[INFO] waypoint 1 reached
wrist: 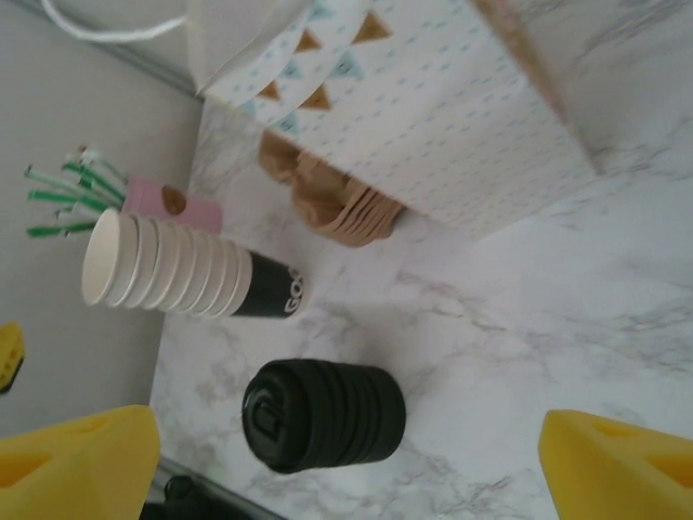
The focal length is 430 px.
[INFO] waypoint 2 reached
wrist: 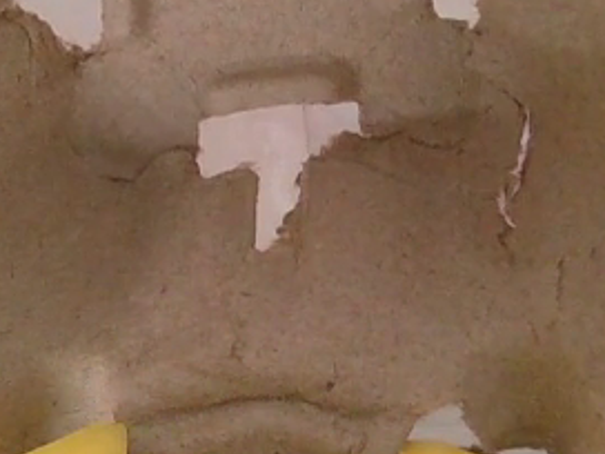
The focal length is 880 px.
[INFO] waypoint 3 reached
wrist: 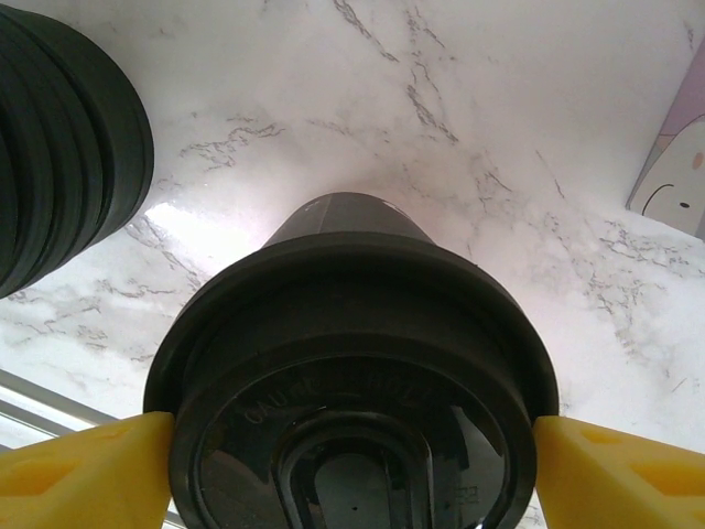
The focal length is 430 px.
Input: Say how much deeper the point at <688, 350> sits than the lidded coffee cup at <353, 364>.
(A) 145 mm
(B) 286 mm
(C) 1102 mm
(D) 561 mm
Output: (A)
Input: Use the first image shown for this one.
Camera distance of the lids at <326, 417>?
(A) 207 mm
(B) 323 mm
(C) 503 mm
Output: (B)
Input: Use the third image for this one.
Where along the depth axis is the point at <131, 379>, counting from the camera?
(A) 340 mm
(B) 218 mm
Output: (B)
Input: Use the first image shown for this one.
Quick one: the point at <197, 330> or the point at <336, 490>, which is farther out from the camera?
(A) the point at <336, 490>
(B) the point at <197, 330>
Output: (B)
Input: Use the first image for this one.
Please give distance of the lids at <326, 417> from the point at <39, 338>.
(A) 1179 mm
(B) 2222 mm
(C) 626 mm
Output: (C)
